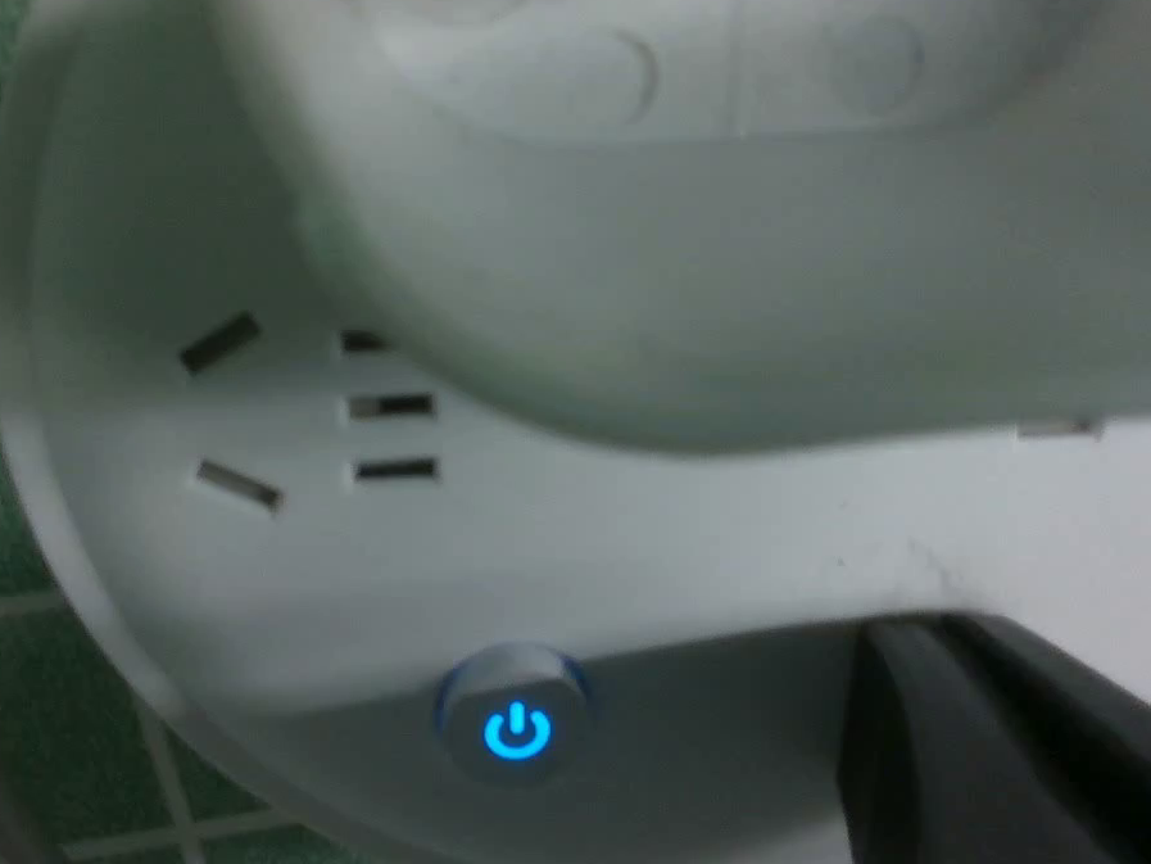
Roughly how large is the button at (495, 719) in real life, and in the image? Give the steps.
Actual span ≈ 1.5 cm
Endpoints: (440, 731), (585, 700)
Span in the image = sqrt((585 - 440)^2 + (731 - 700)^2) = 148 px
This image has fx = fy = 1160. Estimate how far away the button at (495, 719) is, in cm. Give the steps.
Depth = focal length * actual span / span in the image = 1160 * 1.5 / 148 = 11.8 cm
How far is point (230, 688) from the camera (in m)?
0.114
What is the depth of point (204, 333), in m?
0.098
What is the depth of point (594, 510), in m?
0.108
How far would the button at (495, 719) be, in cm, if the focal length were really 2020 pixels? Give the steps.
Depth = focal length * actual span / span in the image = 2020 * 1.5 / 148 = 20.5 cm
